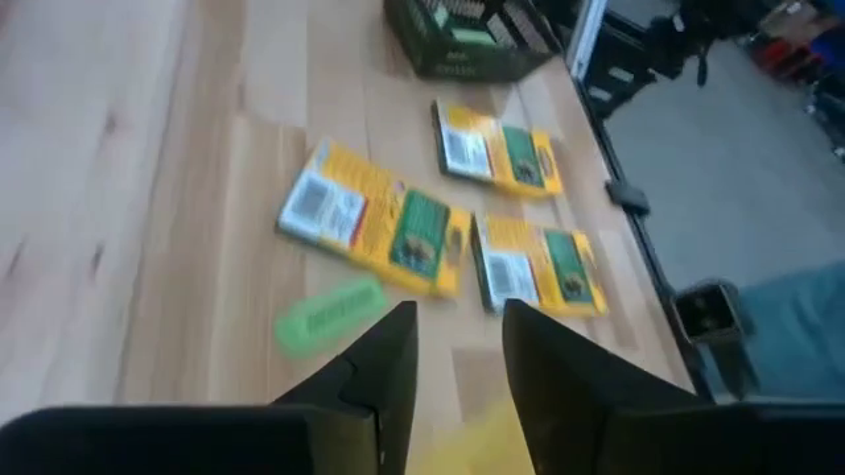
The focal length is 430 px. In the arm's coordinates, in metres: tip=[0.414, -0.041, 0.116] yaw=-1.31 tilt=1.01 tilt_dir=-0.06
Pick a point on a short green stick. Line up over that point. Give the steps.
Short green stick: pixel (330, 317)
Where the gripper would land: (329, 413)
Offset right in the image ~ -0.006 m
Offset up in the image ~ 0.049 m
Image right, in the arm's axes = (cos(yaw), sin(yaw)) = (cos(-1.31), sin(-1.31)) = (0.258, -0.966)
Image up, in the arm's axes = (-sin(yaw), cos(yaw)) = (0.966, 0.258)
Move = offset right * image right + offset up * image up = -0.006 * (0.258, -0.966) + 0.049 * (0.966, 0.258) = (0.046, 0.018) m
Goal = tip + move = (0.414, -0.041) + (0.046, 0.018) = (0.460, -0.023) m
Distance to move = sqrt(0.046**2 + 0.018**2) = 0.049 m
Lined up already (within 0.02 m)? 0.049 >= 0.02, so no
